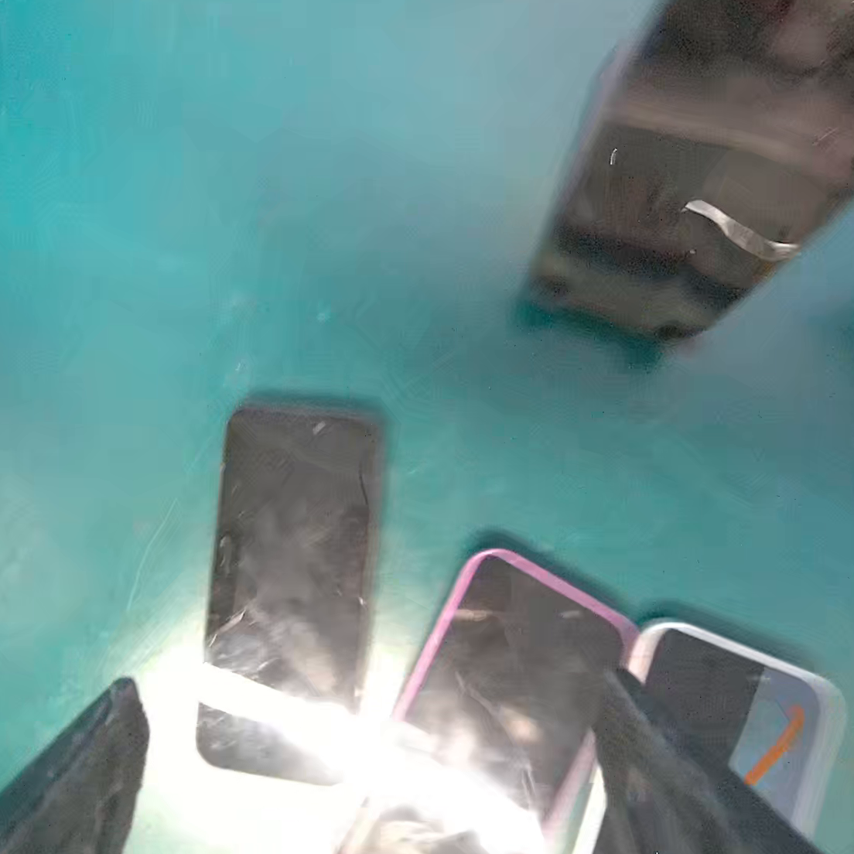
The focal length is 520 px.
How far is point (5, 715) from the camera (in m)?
0.240
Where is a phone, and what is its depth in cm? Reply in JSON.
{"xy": [302, 459], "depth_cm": 23.6}
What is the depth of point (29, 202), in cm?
26.0
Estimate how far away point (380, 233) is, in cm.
24.1
